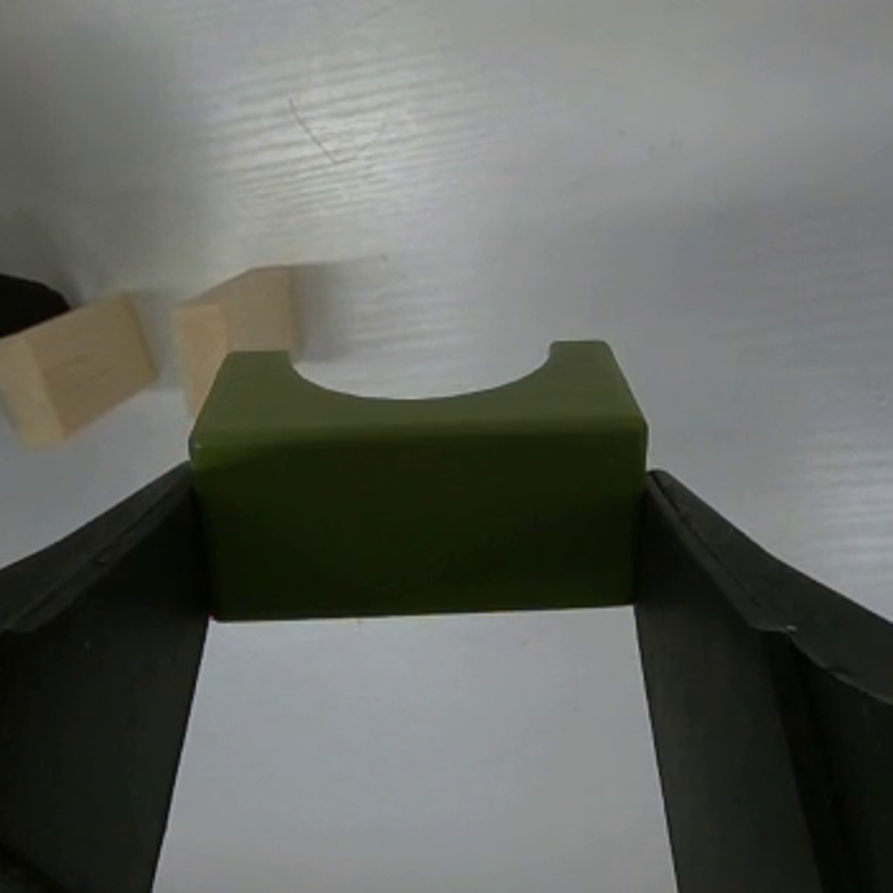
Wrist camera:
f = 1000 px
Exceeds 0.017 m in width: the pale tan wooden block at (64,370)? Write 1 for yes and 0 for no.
1
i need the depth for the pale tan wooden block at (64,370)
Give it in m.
About 0.266 m
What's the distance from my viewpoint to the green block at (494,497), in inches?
About 5.2 in
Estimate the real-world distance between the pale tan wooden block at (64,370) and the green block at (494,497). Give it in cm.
About 17.5 cm
